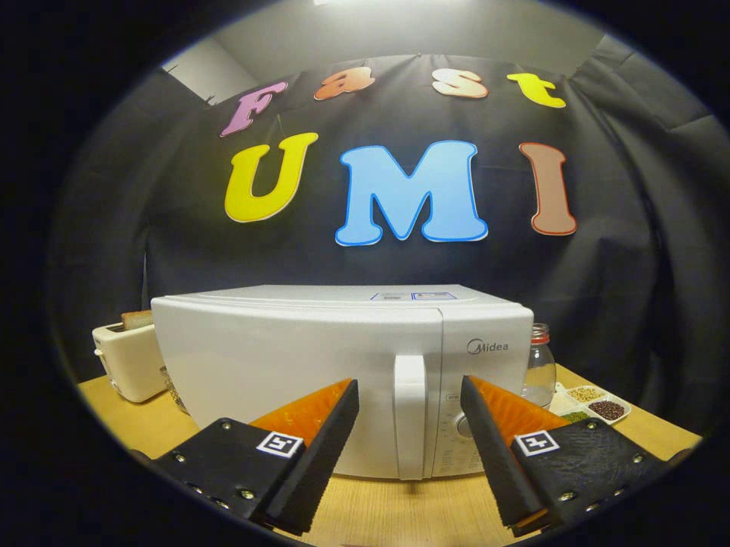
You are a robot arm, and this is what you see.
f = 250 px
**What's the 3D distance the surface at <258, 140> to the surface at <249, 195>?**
Around 251 mm

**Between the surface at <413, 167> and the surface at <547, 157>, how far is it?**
Around 367 mm

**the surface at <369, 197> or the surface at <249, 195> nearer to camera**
The surface at <369, 197>

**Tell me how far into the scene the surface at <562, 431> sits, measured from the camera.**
Around 52 mm

